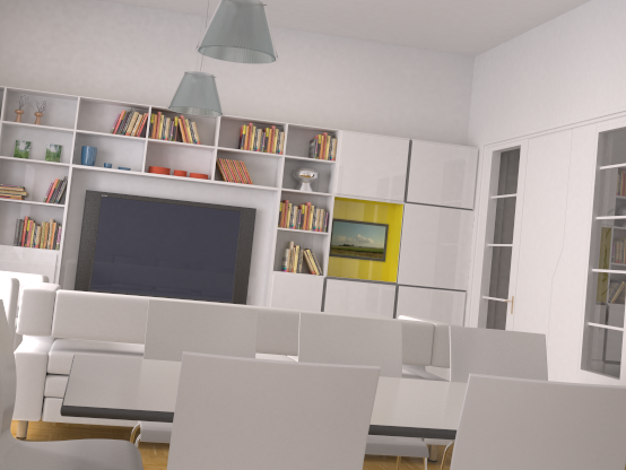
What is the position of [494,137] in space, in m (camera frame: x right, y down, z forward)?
(1.81, -0.97, 9.89)

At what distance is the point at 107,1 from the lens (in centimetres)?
985

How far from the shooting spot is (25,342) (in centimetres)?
611

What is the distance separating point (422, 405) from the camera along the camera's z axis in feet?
11.0

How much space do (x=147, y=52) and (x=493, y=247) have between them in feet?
13.0

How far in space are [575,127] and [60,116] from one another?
15.9 feet

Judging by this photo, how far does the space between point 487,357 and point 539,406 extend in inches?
84.7

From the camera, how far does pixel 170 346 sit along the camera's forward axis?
4299mm

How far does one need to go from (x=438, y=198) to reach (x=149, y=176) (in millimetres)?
2900

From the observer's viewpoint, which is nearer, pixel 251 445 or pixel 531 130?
pixel 251 445

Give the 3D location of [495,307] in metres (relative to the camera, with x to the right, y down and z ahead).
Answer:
(1.84, 0.73, 10.12)

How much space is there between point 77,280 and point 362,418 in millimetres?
7569

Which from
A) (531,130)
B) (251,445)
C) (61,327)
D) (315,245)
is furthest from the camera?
(315,245)

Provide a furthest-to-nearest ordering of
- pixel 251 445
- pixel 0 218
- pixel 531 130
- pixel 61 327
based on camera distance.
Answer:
pixel 0 218 > pixel 531 130 > pixel 61 327 > pixel 251 445

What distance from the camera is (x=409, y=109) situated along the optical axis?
1051cm

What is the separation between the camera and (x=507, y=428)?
251cm

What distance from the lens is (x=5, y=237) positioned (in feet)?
31.5

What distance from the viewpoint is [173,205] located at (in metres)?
9.83

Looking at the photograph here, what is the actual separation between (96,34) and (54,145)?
118cm

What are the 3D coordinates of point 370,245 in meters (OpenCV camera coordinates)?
(0.59, 0.11, 10.31)

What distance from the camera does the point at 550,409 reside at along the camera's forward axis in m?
2.50

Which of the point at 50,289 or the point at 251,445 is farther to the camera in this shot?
the point at 50,289

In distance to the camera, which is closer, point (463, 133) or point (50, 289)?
point (50, 289)
